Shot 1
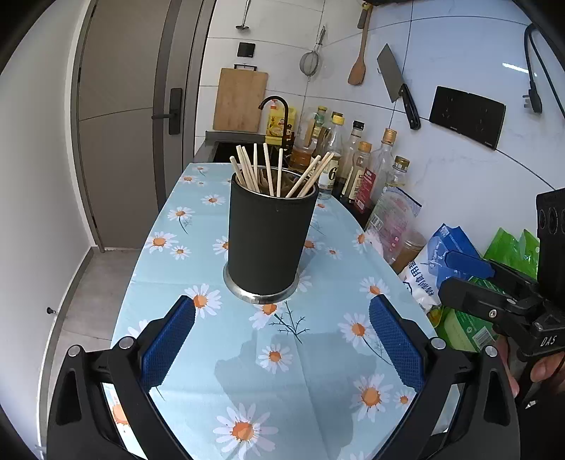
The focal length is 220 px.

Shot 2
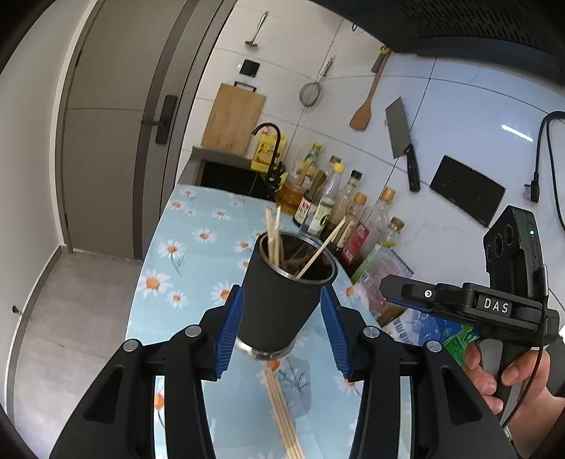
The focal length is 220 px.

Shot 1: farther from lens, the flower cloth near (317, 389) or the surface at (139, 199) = The surface at (139, 199).
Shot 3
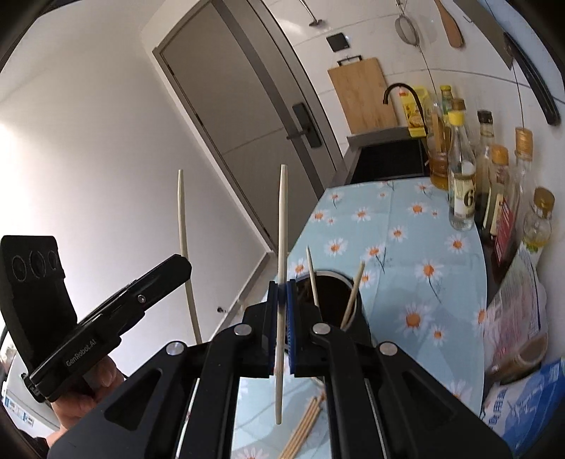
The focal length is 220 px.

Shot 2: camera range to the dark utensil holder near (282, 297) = 23.4 cm.
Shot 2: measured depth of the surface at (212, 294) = 36.7 cm.
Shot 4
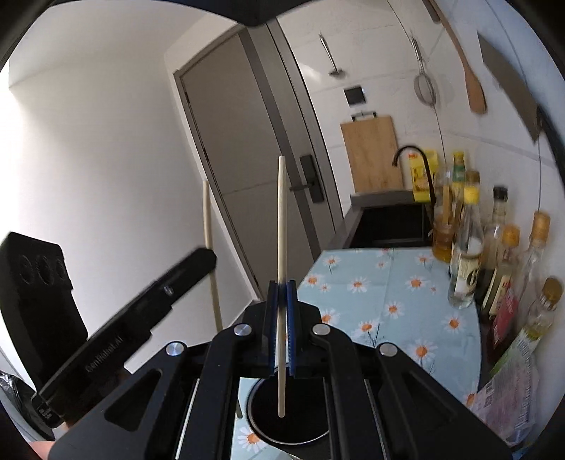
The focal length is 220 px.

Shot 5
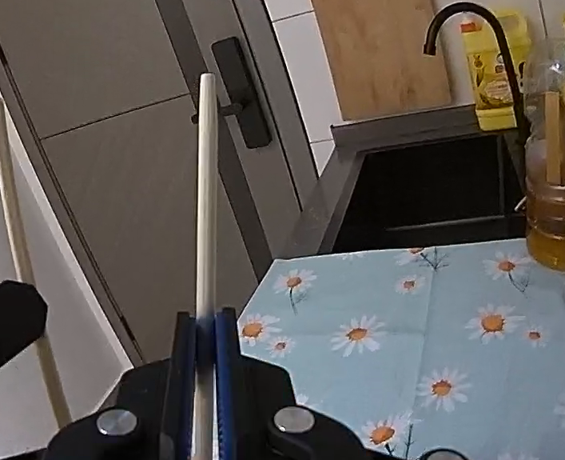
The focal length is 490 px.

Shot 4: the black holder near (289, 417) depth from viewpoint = 19.2 cm.
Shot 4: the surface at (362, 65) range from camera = 73.5 cm.
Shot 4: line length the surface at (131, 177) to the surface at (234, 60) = 97.5 cm.
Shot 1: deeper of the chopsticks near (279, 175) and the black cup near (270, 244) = The chopsticks.
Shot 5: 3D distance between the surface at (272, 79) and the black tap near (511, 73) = 56.3 cm.
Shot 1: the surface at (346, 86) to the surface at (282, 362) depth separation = 41.7 cm.
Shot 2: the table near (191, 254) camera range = 43.0 cm.
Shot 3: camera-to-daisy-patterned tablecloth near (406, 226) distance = 45.1 cm.
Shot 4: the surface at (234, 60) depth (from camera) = 101.5 cm.
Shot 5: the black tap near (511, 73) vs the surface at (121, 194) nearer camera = The black tap near (511, 73).
